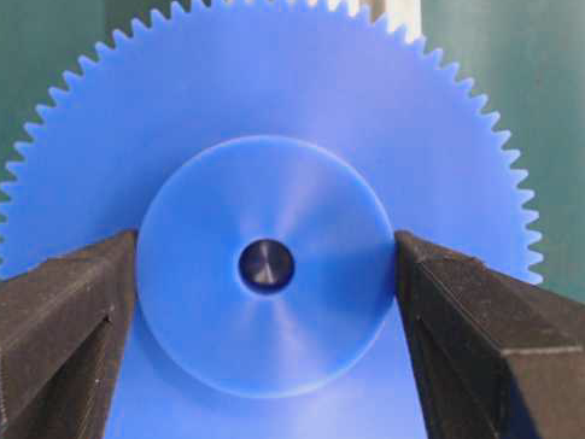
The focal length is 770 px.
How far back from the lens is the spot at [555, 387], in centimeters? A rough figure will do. 9 cm
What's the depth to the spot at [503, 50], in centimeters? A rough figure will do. 23 cm
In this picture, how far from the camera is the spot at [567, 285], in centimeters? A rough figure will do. 23 cm
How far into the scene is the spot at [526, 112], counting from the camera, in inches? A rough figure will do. 9 in
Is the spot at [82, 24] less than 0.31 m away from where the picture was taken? yes
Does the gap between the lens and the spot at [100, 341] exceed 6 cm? yes
